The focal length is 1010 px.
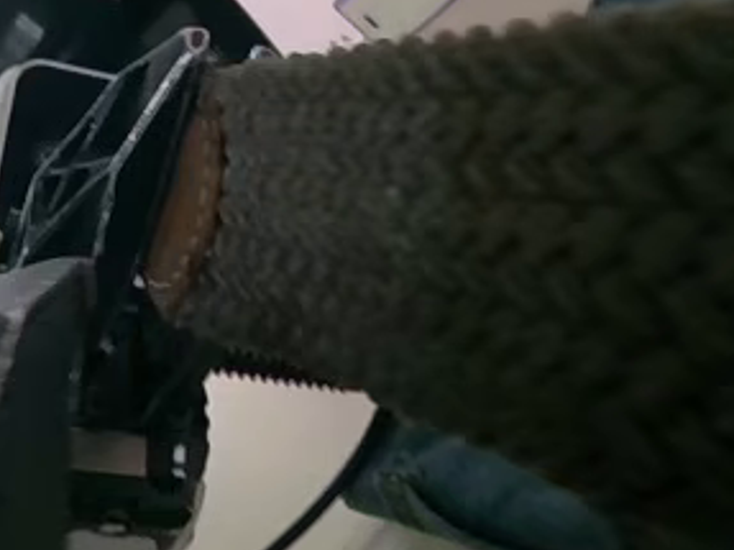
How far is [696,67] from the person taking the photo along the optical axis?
0.07 meters

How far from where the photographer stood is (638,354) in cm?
7.1

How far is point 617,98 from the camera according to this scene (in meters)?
0.07

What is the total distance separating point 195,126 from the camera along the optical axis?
11.2cm

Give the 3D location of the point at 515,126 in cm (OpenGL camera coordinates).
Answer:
(1.1, 1.1, -7.5)

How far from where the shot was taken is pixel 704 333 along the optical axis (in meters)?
0.07

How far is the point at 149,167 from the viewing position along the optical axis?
121 mm

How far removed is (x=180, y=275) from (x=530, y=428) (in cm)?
5.4

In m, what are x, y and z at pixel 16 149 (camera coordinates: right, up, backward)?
(-0.074, 0.026, -0.206)

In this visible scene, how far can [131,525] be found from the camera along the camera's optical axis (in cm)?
17.0

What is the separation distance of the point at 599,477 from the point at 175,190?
0.204 ft

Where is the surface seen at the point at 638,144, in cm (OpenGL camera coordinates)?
(1.9, 0.9, -7.1)

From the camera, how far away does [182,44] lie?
0.12 metres

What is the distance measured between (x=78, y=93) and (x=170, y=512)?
93 mm

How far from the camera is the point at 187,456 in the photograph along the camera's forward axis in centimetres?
16.4
